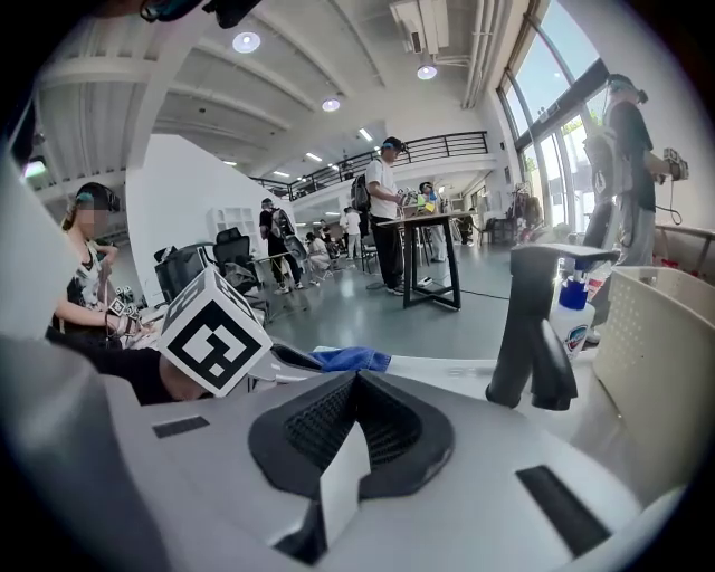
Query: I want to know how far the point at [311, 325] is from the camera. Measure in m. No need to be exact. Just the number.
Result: 1.5
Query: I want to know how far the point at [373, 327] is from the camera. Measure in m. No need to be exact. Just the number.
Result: 1.3
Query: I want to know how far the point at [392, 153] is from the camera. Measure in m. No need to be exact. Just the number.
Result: 1.4
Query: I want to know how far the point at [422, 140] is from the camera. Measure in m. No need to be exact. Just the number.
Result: 4.1
